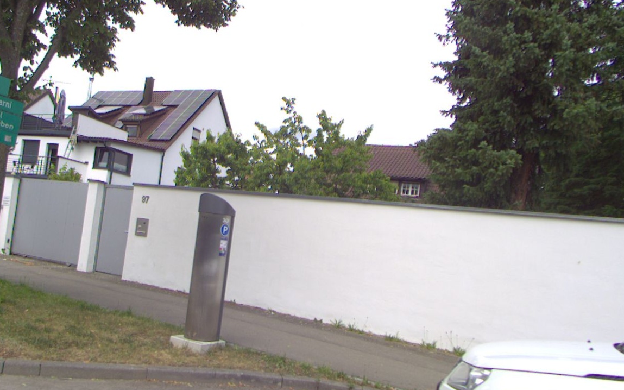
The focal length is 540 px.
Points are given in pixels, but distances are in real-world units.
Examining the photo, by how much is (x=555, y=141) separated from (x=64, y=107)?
29319mm

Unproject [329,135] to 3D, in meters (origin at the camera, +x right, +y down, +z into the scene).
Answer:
(0.74, -2.51, 24.33)

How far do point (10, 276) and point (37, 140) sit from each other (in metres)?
22.8

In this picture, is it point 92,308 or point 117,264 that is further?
point 117,264

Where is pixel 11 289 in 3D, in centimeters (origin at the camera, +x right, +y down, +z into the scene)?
(-505, 151, 846)

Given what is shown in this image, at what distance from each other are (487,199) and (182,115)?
2830 centimetres

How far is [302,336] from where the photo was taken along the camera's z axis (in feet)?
27.3

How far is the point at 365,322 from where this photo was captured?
9554 mm

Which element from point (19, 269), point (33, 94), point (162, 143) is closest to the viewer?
point (33, 94)

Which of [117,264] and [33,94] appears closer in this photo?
[33,94]

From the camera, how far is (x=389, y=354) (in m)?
7.97

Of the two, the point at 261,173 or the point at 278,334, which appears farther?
the point at 261,173

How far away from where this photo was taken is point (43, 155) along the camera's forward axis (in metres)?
29.9

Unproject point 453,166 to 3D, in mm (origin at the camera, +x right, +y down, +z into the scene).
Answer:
(2513, -473, 10030)

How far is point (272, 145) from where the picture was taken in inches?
978

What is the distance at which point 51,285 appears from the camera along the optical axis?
9715 millimetres

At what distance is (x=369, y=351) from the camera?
26.4 feet

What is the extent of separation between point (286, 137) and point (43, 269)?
14.7 m

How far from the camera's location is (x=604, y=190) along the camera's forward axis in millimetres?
15493

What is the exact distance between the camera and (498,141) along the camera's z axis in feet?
32.5

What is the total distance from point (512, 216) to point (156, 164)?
2610cm

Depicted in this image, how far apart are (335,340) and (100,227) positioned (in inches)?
291

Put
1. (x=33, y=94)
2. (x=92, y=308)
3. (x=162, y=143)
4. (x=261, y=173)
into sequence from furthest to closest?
(x=162, y=143) → (x=261, y=173) → (x=92, y=308) → (x=33, y=94)
